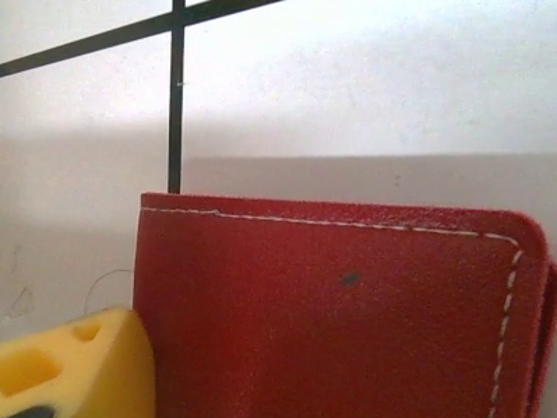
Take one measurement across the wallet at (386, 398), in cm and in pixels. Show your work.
Actual size ~ 6.6 cm
Endpoints: (156, 374), (537, 414)
Size in the image = sqrt((537 - 156)**2 + (414 - 374)**2) = 383 px
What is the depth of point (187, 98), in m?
0.12
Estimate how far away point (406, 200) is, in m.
0.09
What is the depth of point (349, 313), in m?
0.08
